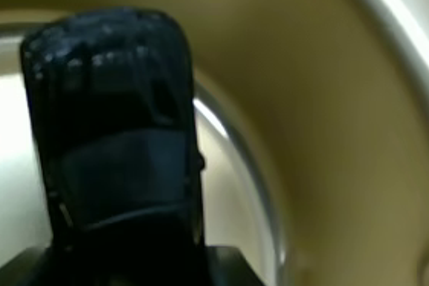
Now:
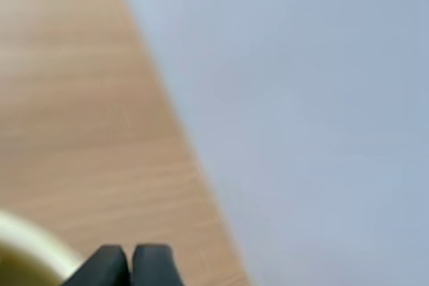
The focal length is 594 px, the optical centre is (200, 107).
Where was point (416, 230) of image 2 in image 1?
out of view
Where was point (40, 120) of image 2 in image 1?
out of view
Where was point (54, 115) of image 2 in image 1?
out of view
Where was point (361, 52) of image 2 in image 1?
out of view
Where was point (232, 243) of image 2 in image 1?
out of view
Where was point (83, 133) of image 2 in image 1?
out of view
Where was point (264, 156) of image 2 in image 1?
out of view
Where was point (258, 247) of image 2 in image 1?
out of view
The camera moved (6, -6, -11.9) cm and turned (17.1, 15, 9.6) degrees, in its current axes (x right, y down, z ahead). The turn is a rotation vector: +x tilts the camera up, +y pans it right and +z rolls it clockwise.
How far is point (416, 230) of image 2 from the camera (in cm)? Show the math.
In image 1: out of view, so can't triangulate
Depth ≈ 25.7 cm
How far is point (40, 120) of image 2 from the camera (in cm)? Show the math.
In image 1: out of view, so can't triangulate
Depth ≈ 36.7 cm
